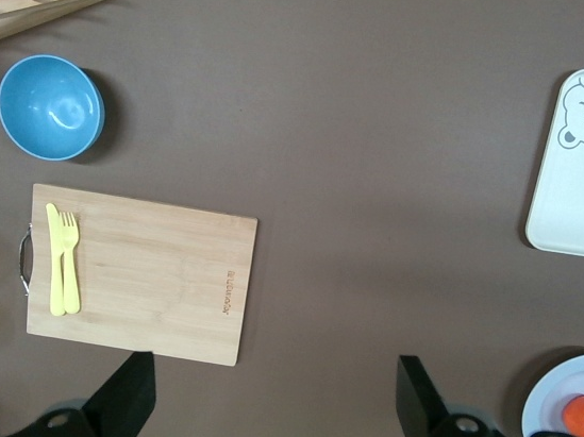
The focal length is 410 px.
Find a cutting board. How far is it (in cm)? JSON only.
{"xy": [163, 270], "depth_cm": 61.8}
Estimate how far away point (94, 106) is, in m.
0.567
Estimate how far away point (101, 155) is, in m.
0.600
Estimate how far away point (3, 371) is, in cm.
65.7
